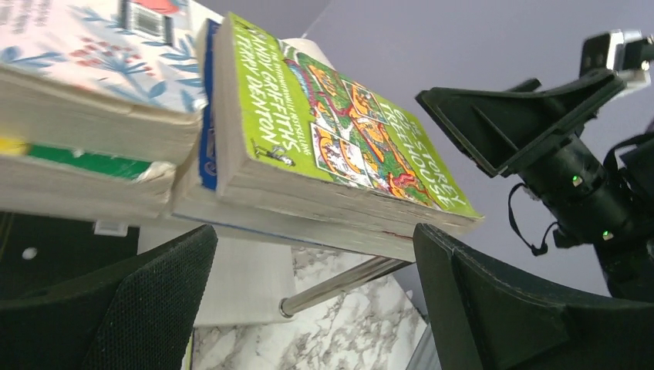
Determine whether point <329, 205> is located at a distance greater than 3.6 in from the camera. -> yes
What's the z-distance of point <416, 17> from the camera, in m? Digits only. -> 0.653
